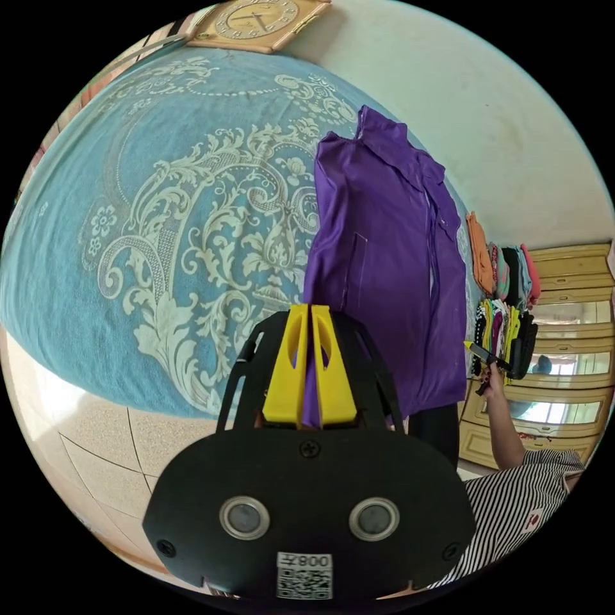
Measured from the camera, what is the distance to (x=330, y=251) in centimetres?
27.9

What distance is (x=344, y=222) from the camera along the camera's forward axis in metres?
0.309

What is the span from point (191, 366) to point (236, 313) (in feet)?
0.320

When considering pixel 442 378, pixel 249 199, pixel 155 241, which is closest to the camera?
pixel 155 241

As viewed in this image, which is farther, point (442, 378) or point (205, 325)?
point (442, 378)

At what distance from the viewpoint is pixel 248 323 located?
0.816 ft

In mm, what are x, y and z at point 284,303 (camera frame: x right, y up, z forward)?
(-39, 14, 280)

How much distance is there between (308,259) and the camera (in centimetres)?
29.0

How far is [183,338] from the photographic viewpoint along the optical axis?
0.668 feet

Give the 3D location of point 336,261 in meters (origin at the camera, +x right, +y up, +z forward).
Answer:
(0.045, 0.088, 0.296)

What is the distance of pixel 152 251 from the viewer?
182 mm

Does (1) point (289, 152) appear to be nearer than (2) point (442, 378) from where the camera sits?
Yes

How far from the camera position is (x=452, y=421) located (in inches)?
20.53

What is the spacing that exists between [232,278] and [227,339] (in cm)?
8.5

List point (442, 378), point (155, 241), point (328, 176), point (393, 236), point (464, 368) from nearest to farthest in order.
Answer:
point (155, 241) < point (328, 176) < point (393, 236) < point (442, 378) < point (464, 368)

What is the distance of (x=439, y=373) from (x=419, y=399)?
126 mm

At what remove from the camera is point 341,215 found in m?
0.291

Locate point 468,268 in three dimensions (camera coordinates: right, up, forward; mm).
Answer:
(971, 269, 820)

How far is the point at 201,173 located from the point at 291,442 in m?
0.356

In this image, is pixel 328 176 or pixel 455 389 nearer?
pixel 328 176

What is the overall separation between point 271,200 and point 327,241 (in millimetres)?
120

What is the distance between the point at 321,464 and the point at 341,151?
20.95 inches

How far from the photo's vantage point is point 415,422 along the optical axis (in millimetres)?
639
